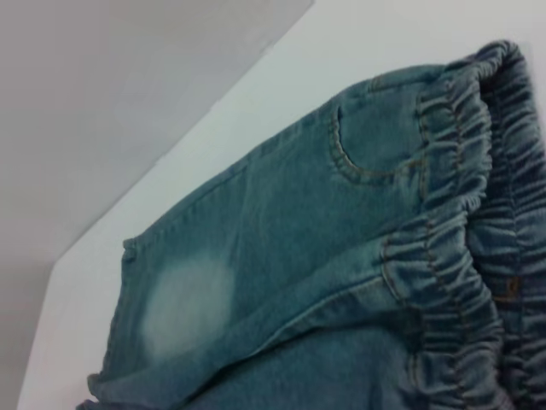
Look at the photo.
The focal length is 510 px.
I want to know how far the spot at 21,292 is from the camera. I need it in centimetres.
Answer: about 100.6cm
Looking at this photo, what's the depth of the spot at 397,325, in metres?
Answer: about 0.241m
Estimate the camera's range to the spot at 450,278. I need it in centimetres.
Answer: about 21.3cm
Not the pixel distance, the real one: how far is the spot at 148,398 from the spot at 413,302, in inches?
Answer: about 9.9in
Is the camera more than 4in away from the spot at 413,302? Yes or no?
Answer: yes
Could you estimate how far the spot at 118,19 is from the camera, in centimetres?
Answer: about 44.6cm
